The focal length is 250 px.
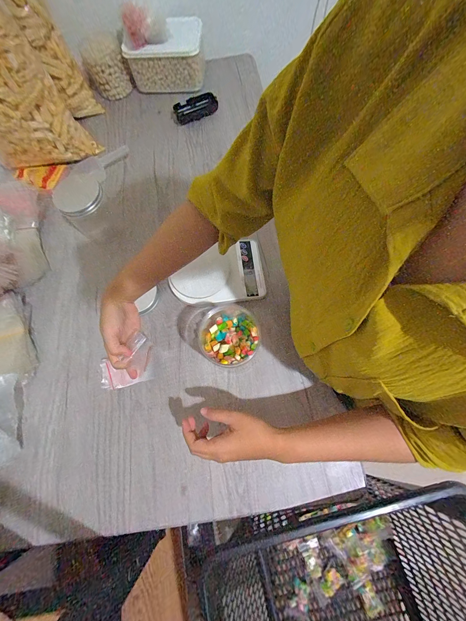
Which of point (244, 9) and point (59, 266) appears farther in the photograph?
point (244, 9)

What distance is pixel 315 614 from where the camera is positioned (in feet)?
1.85

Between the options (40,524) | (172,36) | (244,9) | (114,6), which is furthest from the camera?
(244,9)

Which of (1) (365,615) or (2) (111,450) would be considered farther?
(1) (365,615)

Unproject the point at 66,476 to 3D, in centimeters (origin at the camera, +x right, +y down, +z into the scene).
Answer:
(-28.3, 28.3, 42.0)

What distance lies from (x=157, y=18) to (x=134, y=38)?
71 millimetres

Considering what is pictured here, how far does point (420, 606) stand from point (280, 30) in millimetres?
1526

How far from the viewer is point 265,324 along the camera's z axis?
1.597ft

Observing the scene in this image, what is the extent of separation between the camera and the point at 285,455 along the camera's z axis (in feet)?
1.04

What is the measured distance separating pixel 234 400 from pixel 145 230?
420mm

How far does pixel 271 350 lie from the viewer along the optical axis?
0.47 m

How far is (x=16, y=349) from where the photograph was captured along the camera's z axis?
458mm

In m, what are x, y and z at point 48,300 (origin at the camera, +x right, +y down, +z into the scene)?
(-0.383, -0.019, 0.517)

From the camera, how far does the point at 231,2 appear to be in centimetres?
63.9

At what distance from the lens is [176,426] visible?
435 millimetres

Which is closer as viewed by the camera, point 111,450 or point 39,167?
point 111,450

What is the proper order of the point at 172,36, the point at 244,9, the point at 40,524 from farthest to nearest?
1. the point at 244,9
2. the point at 172,36
3. the point at 40,524

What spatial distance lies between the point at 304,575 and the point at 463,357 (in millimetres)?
708

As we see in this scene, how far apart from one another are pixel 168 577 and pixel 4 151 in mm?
1073

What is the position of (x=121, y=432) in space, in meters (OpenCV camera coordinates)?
(-0.196, 0.216, 0.437)

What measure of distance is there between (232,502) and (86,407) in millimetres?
298

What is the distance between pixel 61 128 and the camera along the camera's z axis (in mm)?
553

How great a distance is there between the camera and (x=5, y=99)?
458 millimetres
